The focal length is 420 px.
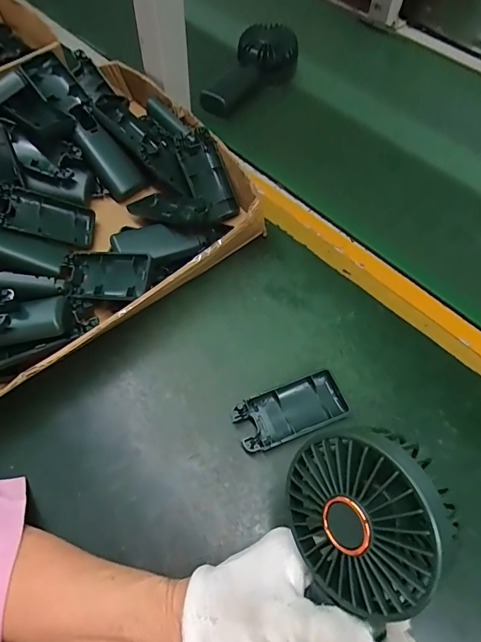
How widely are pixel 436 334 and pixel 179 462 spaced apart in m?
0.264

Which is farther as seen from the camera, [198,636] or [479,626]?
[479,626]

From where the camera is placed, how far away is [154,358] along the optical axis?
382 mm

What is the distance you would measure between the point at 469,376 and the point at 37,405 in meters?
0.381

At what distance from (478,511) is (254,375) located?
0.674 ft

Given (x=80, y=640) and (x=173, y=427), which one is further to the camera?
(x=173, y=427)

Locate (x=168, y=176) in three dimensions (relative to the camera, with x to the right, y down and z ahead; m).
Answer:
(-0.075, -0.152, 0.435)

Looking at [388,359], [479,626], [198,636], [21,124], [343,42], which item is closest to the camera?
[198,636]

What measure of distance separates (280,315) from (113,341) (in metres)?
0.161

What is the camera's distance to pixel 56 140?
434 millimetres

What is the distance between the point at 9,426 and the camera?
1.132 ft

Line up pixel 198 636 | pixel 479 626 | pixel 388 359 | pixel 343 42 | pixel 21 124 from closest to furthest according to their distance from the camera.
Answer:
pixel 198 636 < pixel 479 626 < pixel 388 359 < pixel 21 124 < pixel 343 42

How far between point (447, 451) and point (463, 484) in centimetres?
2.7

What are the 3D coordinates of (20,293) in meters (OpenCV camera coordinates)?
(-0.191, -0.024, 0.360)

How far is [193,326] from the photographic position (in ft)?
1.294

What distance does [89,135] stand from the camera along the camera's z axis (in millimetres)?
454

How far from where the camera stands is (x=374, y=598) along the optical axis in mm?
200

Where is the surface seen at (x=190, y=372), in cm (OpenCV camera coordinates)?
(-4.5, 4.7, 37.4)

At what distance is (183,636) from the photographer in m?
0.229

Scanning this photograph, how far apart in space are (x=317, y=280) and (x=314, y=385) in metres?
0.118

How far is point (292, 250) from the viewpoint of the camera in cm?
44.5

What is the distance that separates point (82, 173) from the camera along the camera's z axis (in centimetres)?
44.6

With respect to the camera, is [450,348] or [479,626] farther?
[450,348]
